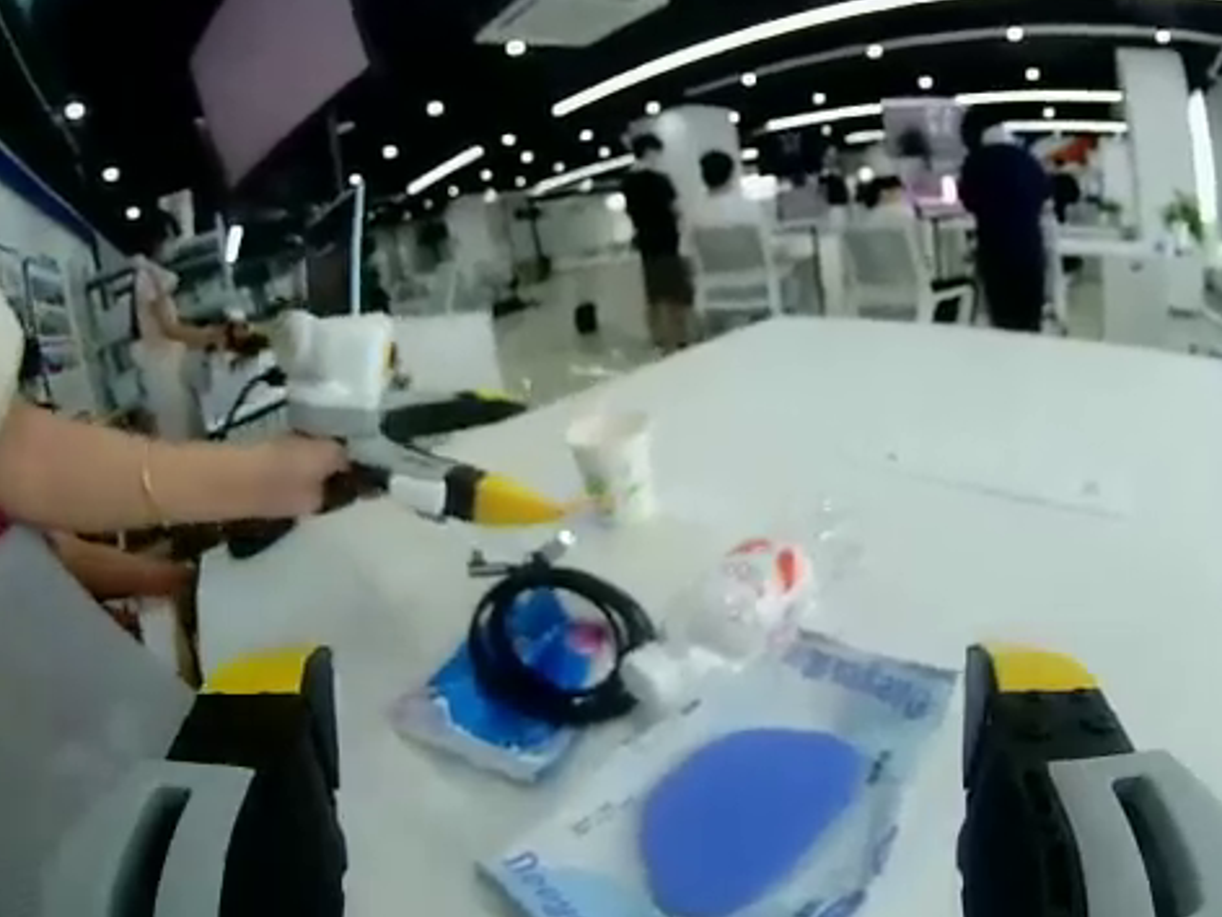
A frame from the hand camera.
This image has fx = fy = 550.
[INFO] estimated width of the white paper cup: 6 cm
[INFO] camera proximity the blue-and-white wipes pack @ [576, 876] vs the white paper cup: The blue-and-white wipes pack
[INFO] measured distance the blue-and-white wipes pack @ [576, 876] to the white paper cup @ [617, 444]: 31 cm
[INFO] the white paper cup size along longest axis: 10 cm
